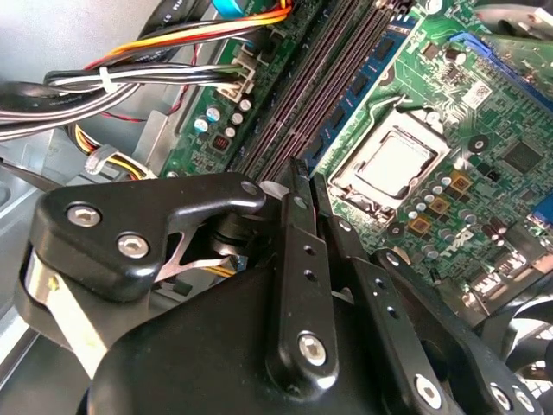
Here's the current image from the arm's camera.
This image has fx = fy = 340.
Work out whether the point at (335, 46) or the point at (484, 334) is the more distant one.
the point at (484, 334)

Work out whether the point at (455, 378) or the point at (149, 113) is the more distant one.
the point at (149, 113)

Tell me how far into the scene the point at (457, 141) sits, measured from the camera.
~20.2 centimetres

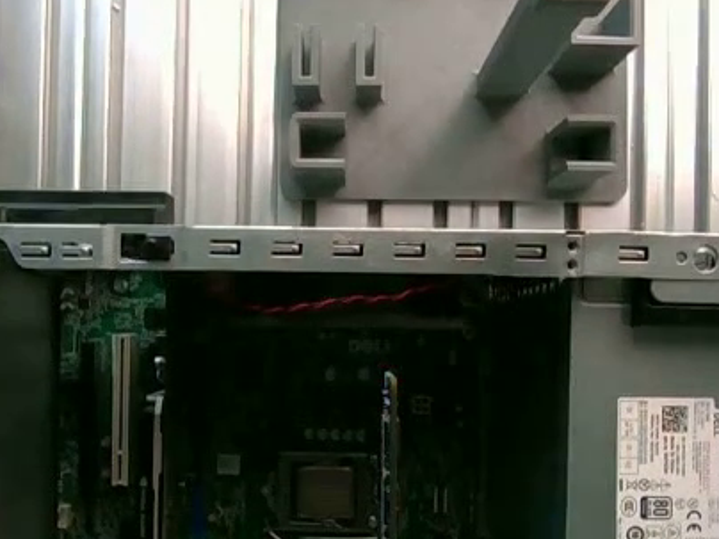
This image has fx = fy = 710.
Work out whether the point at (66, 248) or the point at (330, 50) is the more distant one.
the point at (330, 50)

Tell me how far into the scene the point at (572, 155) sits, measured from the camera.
~41.8 centimetres

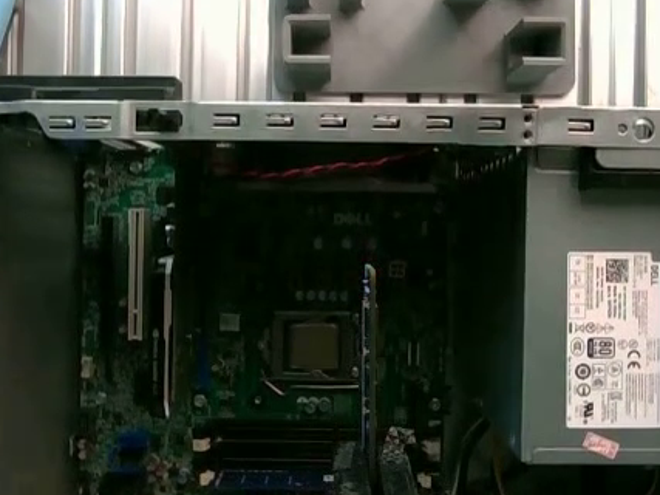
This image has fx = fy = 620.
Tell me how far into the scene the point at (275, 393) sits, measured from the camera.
~40.8 centimetres

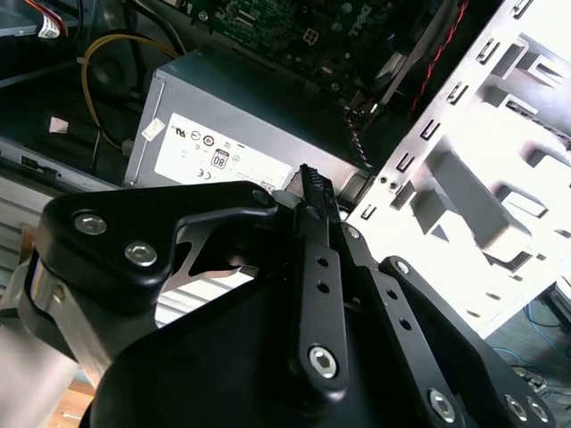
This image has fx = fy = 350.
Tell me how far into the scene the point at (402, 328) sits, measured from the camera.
~8.3 centimetres

